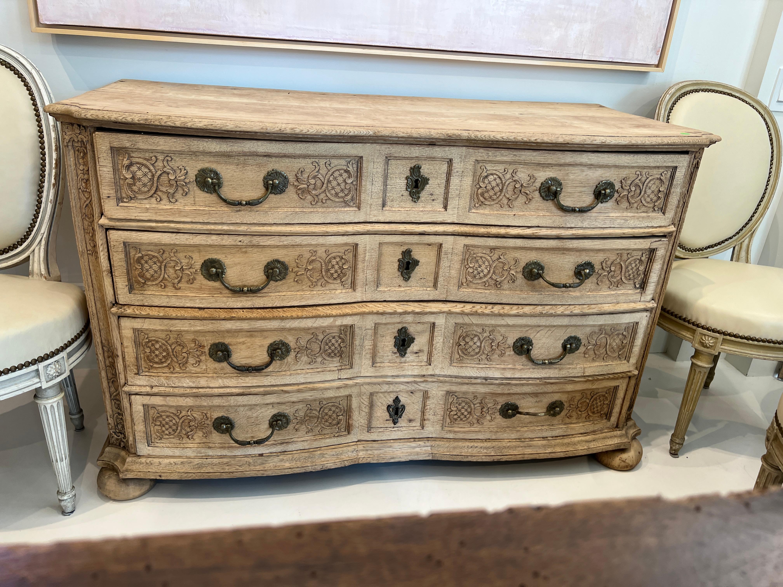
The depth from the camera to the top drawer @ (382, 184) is 5.4 feet.
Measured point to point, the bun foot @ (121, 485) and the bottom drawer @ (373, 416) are 1.9 feet apart.
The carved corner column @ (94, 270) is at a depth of 5.4 feet.
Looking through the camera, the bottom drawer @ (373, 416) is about 6.1 feet away.
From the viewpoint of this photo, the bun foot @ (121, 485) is 6.0 feet away.
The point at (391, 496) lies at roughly 6.3 feet from the camera.
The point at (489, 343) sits 6.0 feet from the camera.
